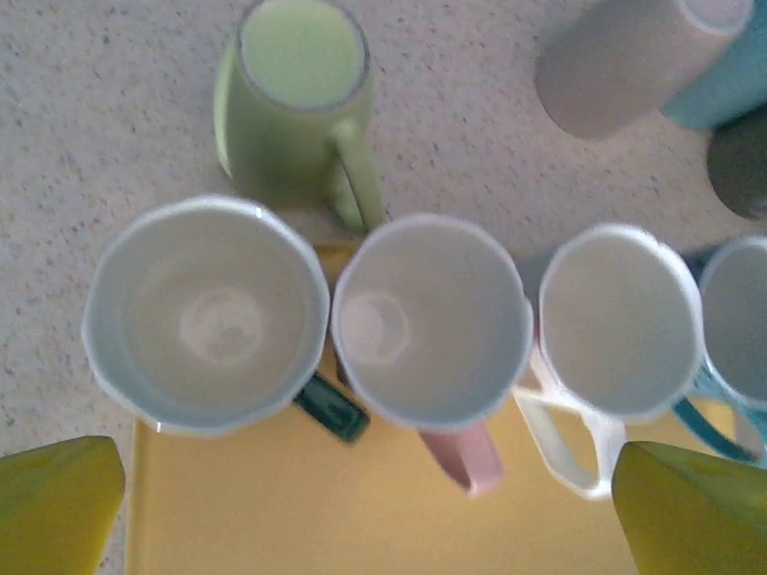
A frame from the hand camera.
Question: Which edge of the photo, right or left, is the white mug at pixel (616, 358) farther from?
1) left
2) right
Answer: 1

Question: Is the white mug at pixel (616, 358) lost if only the right half of the frame is kept?
1) yes
2) no
Answer: 2

